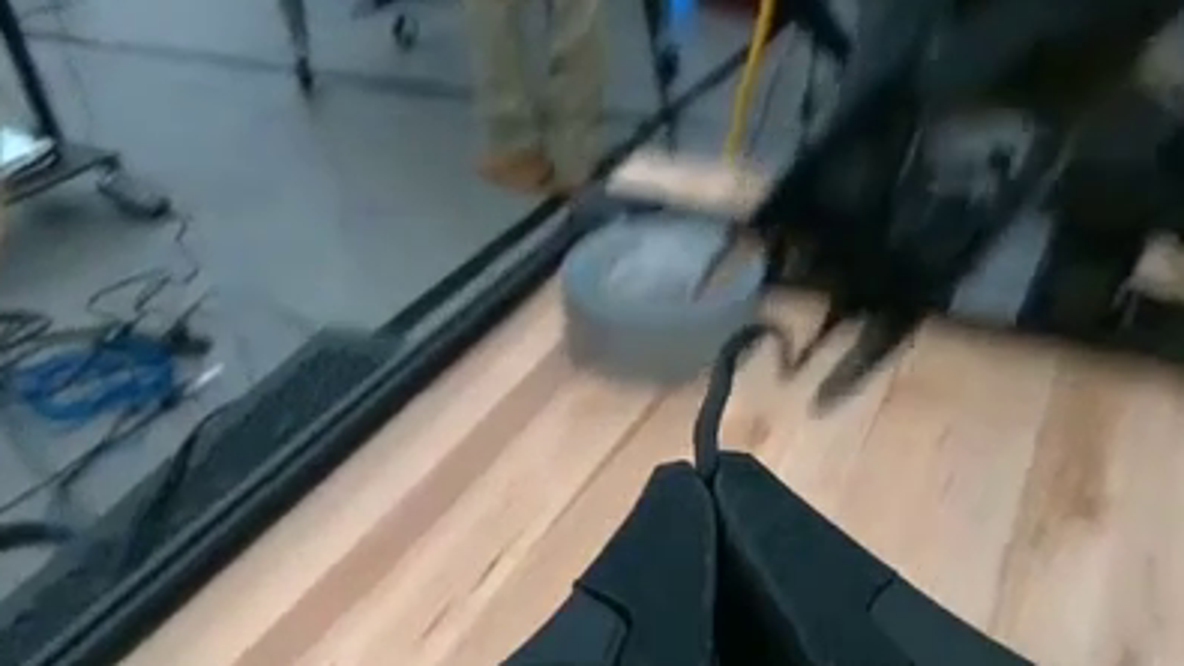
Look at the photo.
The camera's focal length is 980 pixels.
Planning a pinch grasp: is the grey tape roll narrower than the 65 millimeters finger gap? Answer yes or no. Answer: no
